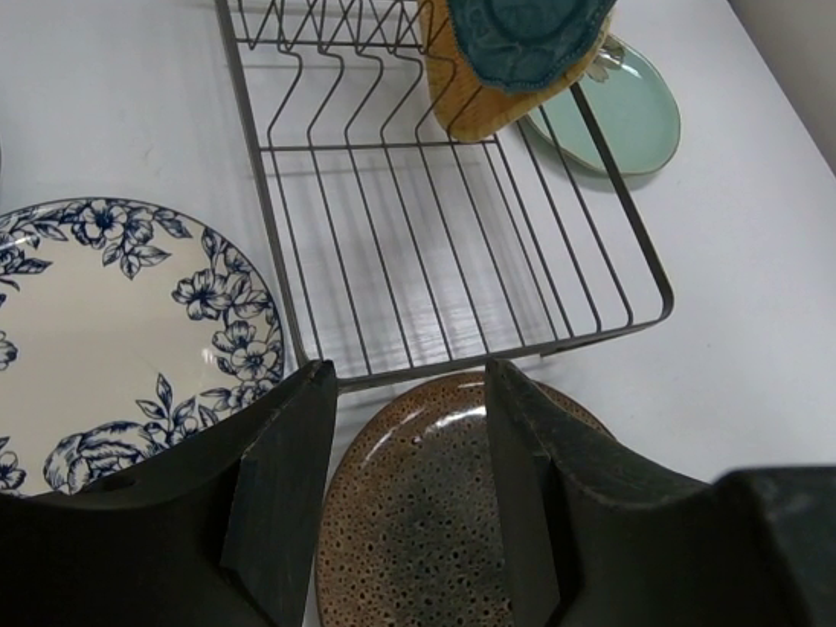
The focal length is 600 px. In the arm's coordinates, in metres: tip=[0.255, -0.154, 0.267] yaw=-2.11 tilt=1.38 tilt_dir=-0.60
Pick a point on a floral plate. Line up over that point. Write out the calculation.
Floral plate: at (107, 327)
Where the gripper would land: (293, 515)
Gap right in the picture ≈ -0.126 m
Gap up in the picture ≈ 0.104 m
Picture right, in the arm's axes = (cos(yaw), sin(yaw)) = (cos(-2.11), sin(-2.11)) = (-0.513, -0.858)
Picture up, in the arm's axes = (-sin(yaw), cos(yaw)) = (0.858, -0.513)
Move = gap right × picture right + gap up × picture up = -0.126 × (-0.513, -0.858) + 0.104 × (0.858, -0.513) = (0.154, 0.055) m
New position = tip + move = (0.255, -0.154) + (0.154, 0.055) = (0.409, -0.099) m
Distance to move = √(0.154² + 0.055²) = 0.164 m
Already lined up (within 0.02 m)? 0.164 ≥ 0.02, so no
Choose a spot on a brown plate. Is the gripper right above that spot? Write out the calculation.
Brown plate: at (412, 559)
Where the gripper would land: (293, 515)
Gap right in the picture ≈ 0.074 m
Gap up in the picture ≈ -0.023 m
Picture right, in the arm's axes = (cos(yaw), sin(yaw)) = (cos(-2.11), sin(-2.11)) = (-0.513, -0.858)
Picture up, in the arm's axes = (-sin(yaw), cos(yaw)) = (0.858, -0.513)
Move = gap right × picture right + gap up × picture up = 0.074 × (-0.513, -0.858) + (-0.023) × (0.858, -0.513) = (-0.058, -0.052) m
New position = tip + move = (0.255, -0.154) + (-0.058, -0.052) = (0.197, -0.206) m
Distance to move = √((-0.058)² + (-0.052)²) = 0.078 m
Lined up (within 0.02 m)? 0.078 ≥ 0.02, so no
